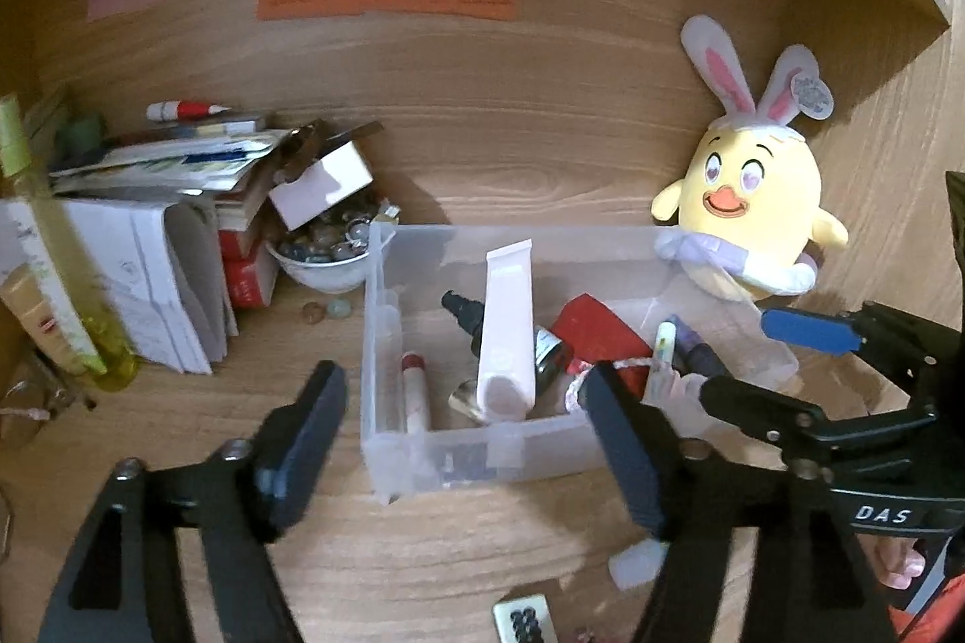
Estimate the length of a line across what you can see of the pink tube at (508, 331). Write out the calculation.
Real size ~ 3.2 cm
Opposite edges: (481, 329), (535, 333)
Size in the image = sqrt((535 - 481)**2 + (333 - 329)**2) = 54 px
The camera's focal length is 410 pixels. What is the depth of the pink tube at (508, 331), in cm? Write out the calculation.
Depth = focal length * real size / size in the image = 410 * 3.2 / 54 = 24.3 cm
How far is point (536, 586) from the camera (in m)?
0.16
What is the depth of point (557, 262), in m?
0.31
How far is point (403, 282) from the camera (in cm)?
30.3
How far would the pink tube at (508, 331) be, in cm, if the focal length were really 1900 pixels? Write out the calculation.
Depth = focal length * real size / size in the image = 1900 * 3.2 / 54 = 112.6 cm
